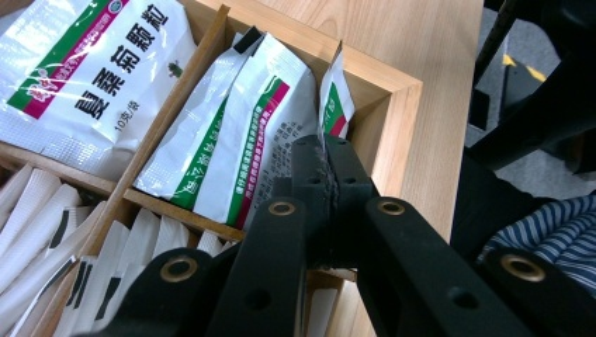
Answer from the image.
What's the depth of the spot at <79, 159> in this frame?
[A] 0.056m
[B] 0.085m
[B] 0.085m
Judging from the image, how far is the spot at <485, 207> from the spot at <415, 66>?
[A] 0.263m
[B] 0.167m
[B] 0.167m
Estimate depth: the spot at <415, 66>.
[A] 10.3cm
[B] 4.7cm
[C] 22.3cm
[C] 22.3cm
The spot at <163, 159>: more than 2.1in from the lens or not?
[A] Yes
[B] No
[A] Yes
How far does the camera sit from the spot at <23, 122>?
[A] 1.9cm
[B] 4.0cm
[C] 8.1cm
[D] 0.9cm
[C] 8.1cm
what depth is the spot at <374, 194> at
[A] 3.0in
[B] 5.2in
[A] 3.0in
